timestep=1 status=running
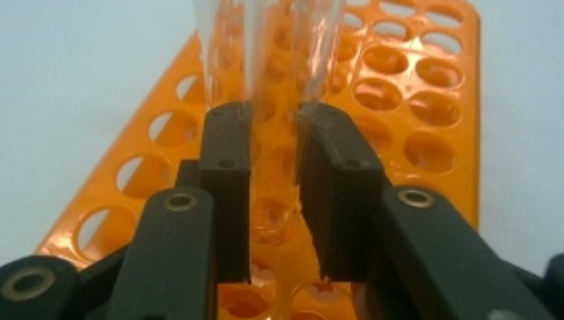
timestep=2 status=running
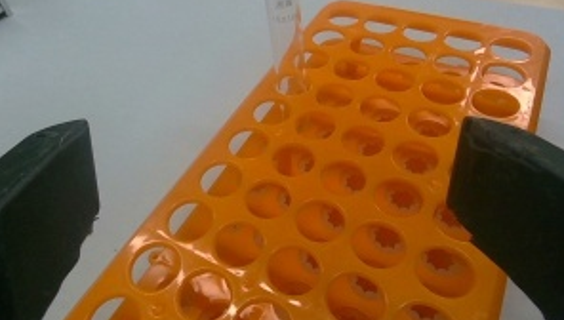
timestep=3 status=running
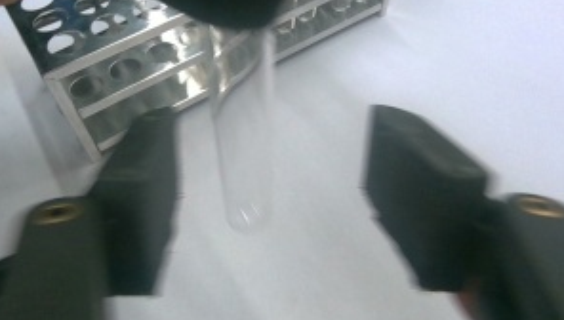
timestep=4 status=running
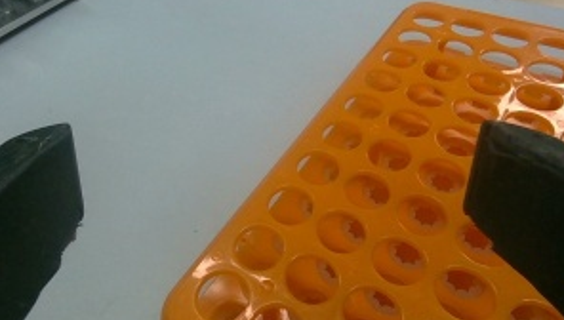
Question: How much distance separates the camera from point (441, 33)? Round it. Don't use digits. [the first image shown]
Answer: Eight inches.

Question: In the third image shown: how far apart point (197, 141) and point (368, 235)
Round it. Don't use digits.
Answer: Four inches.

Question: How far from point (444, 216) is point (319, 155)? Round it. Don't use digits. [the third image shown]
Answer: Seven inches.

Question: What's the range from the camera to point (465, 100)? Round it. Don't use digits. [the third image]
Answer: Eleven inches.

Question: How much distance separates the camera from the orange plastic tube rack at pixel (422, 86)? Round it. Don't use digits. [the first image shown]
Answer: Seven inches.

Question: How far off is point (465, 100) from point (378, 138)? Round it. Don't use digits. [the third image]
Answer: Eight inches.

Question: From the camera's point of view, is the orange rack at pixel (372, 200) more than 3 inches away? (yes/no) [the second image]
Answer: Yes.

